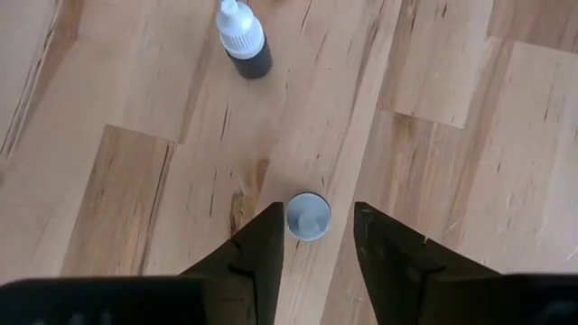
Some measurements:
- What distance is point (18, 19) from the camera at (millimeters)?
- Approx. 160 millimeters.
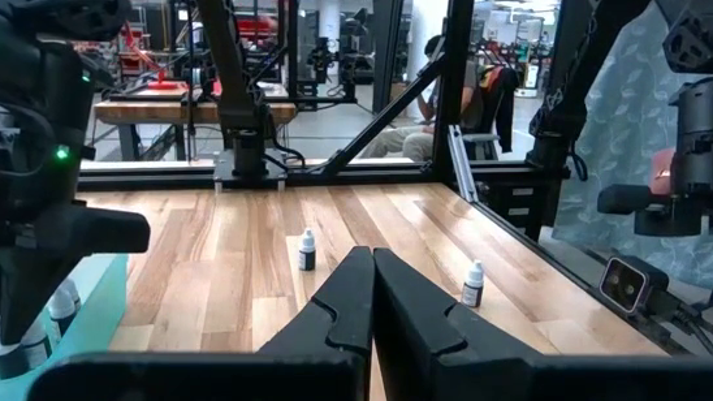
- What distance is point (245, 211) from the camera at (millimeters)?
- Approx. 647 millimeters.
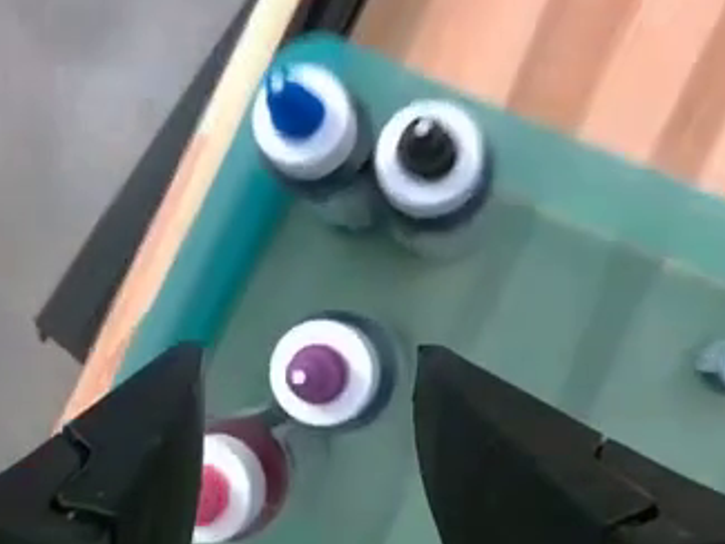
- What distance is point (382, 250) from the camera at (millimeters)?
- Approx. 286 millimeters.
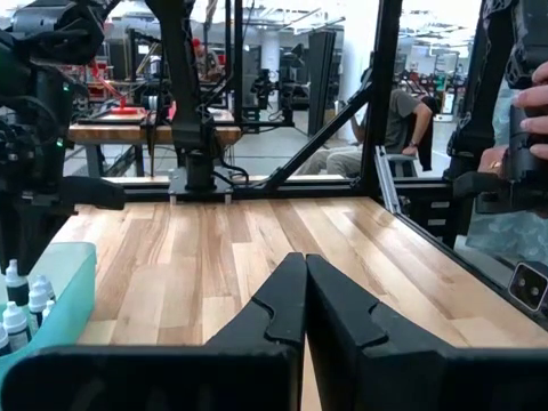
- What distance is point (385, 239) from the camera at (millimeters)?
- Approx. 614 millimeters.
